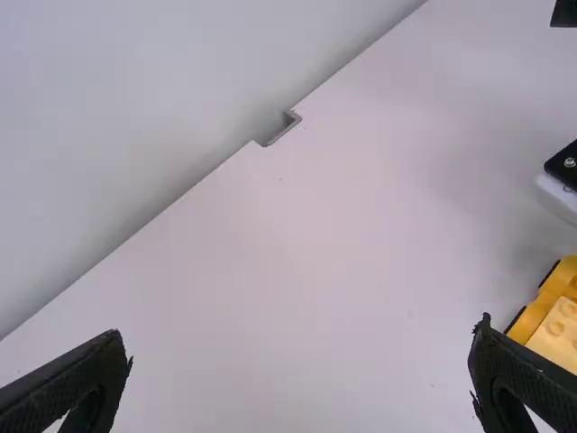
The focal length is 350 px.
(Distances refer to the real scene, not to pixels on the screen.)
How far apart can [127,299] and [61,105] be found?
206 mm

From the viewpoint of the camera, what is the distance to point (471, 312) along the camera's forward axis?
28.2 cm

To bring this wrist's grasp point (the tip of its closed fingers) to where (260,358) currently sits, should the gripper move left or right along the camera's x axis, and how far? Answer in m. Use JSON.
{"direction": "left", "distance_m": 0.032}

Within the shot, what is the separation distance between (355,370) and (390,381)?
0.092 feet

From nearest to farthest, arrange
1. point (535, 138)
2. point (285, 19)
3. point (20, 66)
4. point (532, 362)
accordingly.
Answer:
point (532, 362) < point (20, 66) < point (535, 138) < point (285, 19)

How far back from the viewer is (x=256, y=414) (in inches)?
11.16

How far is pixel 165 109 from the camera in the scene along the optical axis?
1.311ft

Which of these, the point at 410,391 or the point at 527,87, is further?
the point at 527,87

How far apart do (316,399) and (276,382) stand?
37 millimetres

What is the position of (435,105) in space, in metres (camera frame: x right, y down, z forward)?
(0.164, -0.135, 0.414)

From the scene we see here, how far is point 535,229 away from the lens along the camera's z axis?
304mm

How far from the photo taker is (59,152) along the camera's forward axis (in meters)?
0.356

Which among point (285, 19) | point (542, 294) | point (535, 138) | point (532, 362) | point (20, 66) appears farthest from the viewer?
point (285, 19)

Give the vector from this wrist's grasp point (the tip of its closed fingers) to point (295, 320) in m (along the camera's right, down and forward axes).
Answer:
(-0.001, 0.056, 0.223)

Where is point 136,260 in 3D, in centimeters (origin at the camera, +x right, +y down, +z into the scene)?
(-18.6, 4.7, 40.9)

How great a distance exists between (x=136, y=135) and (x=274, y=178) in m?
0.163

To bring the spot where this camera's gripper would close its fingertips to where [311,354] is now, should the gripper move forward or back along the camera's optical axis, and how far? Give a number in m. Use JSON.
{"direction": "forward", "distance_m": 0.203}

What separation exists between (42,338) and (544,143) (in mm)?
566

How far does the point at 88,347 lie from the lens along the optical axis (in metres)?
0.080

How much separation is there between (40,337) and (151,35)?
13.61 inches

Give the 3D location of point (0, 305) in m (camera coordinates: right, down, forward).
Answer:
(-0.340, 0.098, 0.401)

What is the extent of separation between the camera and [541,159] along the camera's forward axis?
339 mm

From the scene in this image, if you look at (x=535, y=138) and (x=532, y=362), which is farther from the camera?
(x=535, y=138)

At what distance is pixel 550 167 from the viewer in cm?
21.9

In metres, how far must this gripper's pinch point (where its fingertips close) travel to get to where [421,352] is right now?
0.218

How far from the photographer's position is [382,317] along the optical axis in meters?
0.299

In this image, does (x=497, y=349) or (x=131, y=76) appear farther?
(x=131, y=76)
